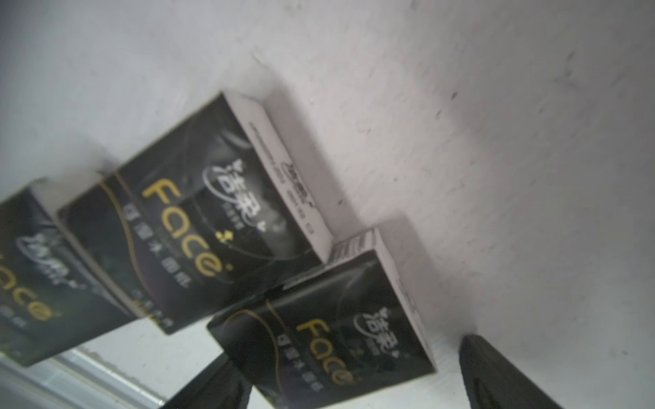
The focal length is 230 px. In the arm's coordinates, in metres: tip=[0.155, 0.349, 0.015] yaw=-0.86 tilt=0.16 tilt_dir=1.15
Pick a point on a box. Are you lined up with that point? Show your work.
Box: pixel (324, 339)
Spot straight below the gripper: (351, 343)
Error right in the image ≈ -0.008 m
Error up in the image ≈ 0.023 m
Image right, in the arm's axes = (cos(yaw), sin(yaw)) = (cos(-0.86), sin(-0.86)) = (0.652, -0.758)
Image up, in the arm's axes = (-sin(yaw), cos(yaw)) = (0.758, 0.652)
Move = error right × image right + error up × image up = -0.008 × (0.652, -0.758) + 0.023 × (0.758, 0.652) = (0.012, 0.021) m
New position = tip + move = (0.155, 0.349) + (0.012, 0.021) = (0.167, 0.370) m
Length of the move = √(0.012² + 0.021²) = 0.024 m
Lined up (within 0.02 m)? 0.024 ≥ 0.02, so no
